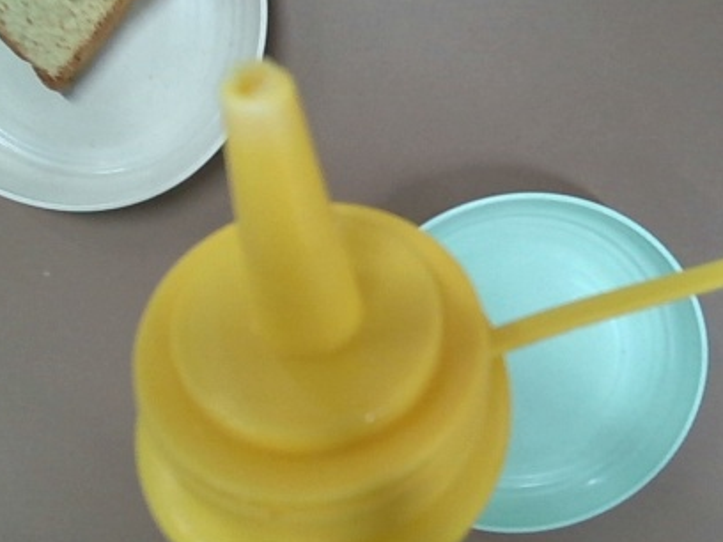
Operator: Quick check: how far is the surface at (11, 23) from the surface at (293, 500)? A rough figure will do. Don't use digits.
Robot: three hundred twenty-eight millimetres
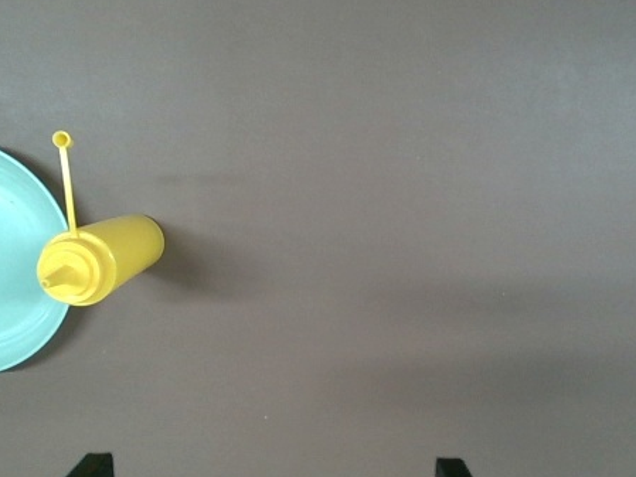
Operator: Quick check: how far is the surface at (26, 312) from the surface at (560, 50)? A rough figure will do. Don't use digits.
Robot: five hundred eight millimetres
